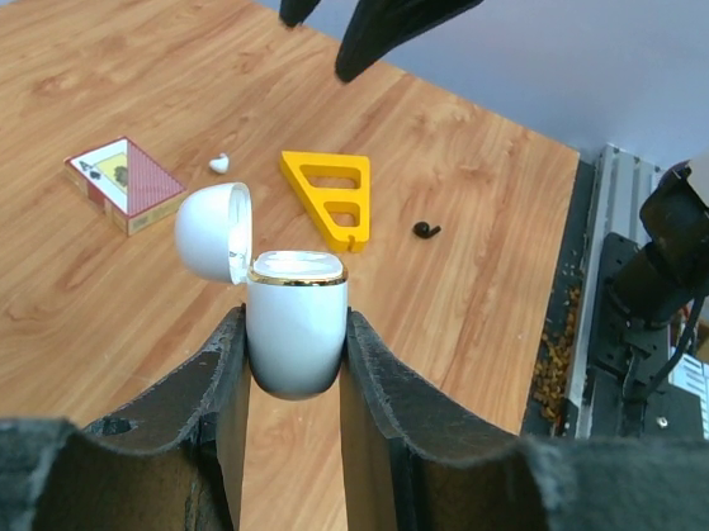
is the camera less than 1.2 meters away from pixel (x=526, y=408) Yes
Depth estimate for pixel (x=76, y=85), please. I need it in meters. About 0.556 meters
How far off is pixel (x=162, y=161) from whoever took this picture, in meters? About 0.520 meters
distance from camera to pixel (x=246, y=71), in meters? About 0.665 meters
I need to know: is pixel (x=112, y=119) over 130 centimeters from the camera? No
